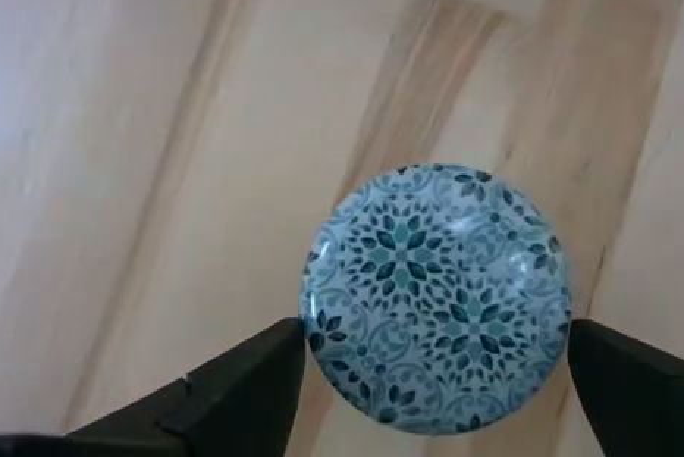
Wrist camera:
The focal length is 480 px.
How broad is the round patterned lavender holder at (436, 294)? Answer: Somewhere near 2.4 in.
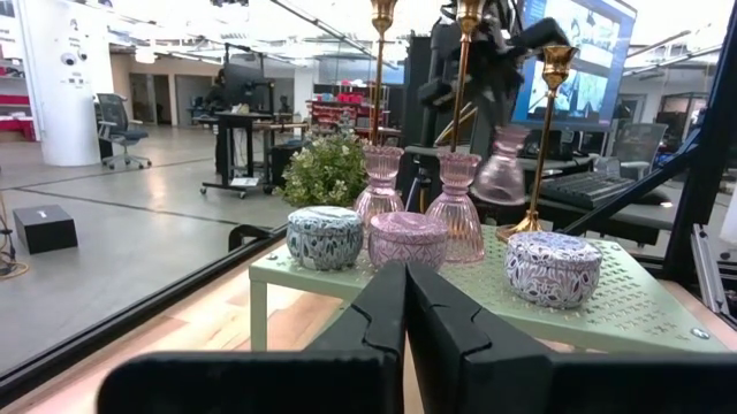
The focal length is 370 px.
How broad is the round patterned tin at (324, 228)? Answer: Somewhere near 2.6 in.
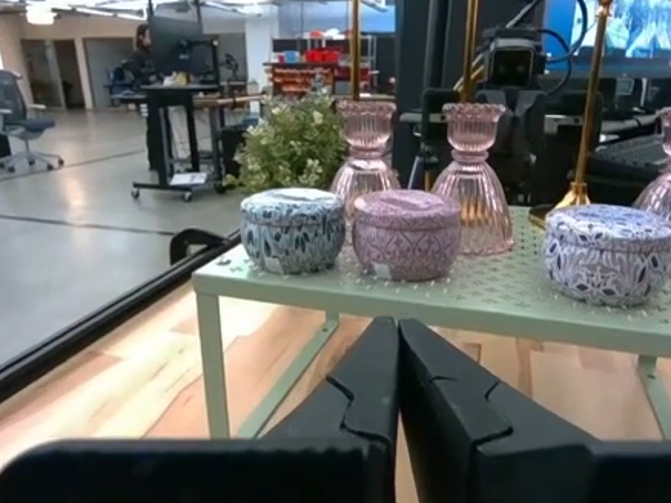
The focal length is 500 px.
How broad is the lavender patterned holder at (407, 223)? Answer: Somewhere near 2.6 in.
